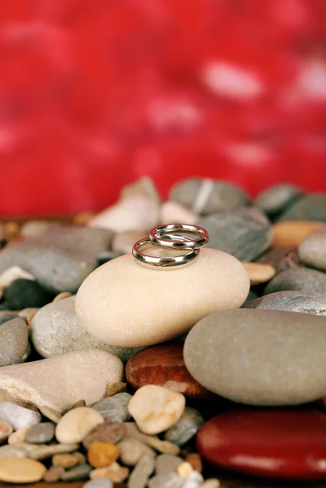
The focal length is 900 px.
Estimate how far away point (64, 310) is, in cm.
34.5
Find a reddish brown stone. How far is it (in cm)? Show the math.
Position in the image: (165, 371)
Edge pixels: (130, 359), (217, 397)
Apparent size = √((217 - 130)² + (397 - 359)²) = 95 px
Physical size ≈ 3.2 cm
Distance from the camera = focal length · physical size / apparent size = 900 · 3.2 / 95 = 30.3 cm
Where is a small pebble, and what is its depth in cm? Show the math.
Position in the image: (156, 408)
Edge pixels: (129, 411), (185, 403)
Apparent size = √((185 - 129)² + (411 - 403)²) = 57 px
Physical size ≈ 1.8 cm
Distance from the camera = focal length · physical size / apparent size = 900 · 1.8 / 57 = 28.4 cm
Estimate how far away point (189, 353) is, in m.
0.292
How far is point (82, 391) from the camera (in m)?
0.310
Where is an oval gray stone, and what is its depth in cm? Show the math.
Position in the image: (67, 333)
Edge pixels: (32, 320), (134, 355)
Apparent size = √((134 - 32)² + (355 - 320)²) = 108 px
Physical size ≈ 4.1 cm
Distance from the camera = focal length · physical size / apparent size = 900 · 4.1 / 108 = 34.2 cm
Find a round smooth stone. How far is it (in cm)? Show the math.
Position in the image: (157, 297)
Edge pixels: (77, 315), (247, 279)
Apparent size = √((247 - 77)² + (315 - 279)²) = 174 px
Physical size ≈ 6.0 cm
Distance from the camera = focal length · physical size / apparent size = 900 · 6.0 / 174 = 31.0 cm
